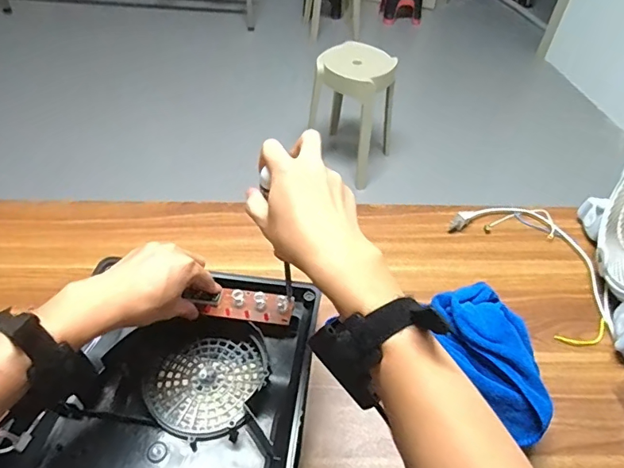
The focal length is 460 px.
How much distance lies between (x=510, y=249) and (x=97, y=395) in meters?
0.567

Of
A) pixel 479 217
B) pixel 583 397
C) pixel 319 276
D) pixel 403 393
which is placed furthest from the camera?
pixel 479 217

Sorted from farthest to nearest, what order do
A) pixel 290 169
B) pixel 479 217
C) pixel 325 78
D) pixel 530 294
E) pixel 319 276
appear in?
pixel 325 78
pixel 479 217
pixel 530 294
pixel 290 169
pixel 319 276

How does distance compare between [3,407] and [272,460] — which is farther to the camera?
[272,460]

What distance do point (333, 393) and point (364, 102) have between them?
1270 mm

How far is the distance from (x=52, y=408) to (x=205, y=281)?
194mm

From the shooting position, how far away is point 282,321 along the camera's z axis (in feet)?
1.698

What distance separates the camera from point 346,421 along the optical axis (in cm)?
49.8

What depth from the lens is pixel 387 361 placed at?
0.298 metres

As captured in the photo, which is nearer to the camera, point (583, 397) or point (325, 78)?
point (583, 397)

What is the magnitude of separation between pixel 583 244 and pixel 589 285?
0.086m

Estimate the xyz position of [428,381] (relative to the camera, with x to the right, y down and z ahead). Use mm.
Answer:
(73, 92, 289)

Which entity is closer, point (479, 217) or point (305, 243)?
point (305, 243)

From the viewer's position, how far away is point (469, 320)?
1.588ft

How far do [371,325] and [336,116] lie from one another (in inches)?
68.65

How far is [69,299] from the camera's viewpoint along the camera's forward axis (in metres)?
0.388

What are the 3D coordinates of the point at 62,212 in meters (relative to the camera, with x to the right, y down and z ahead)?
(-0.369, -0.031, 0.684)

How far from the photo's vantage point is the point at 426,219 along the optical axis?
0.706m

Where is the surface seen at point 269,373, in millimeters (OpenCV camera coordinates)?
(-45, 149, 495)

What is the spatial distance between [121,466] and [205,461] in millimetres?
79

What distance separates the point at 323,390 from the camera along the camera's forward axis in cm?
51.8

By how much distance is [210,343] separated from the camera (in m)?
0.532

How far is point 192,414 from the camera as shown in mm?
477
